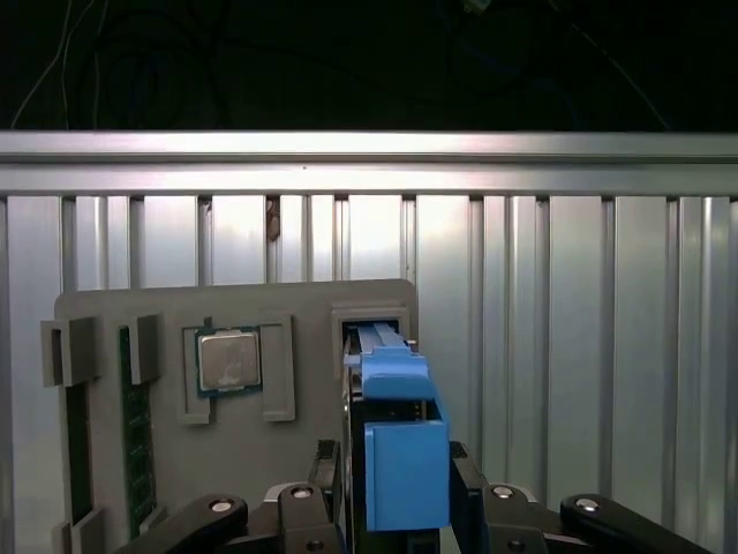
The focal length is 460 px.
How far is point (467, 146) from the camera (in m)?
0.267
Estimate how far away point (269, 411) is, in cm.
25.4
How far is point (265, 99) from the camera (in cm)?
96.2
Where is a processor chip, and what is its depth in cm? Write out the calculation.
Position in the image: (228, 368)
Opposite edges: (226, 329), (230, 391)
Apparent size = √((230 − 226)² + (391 − 329)²) = 62 px
Physical size ≈ 3.5 cm
Depth = focal length × physical size / apparent size = 460 × 3.5 / 62 = 26.0 cm
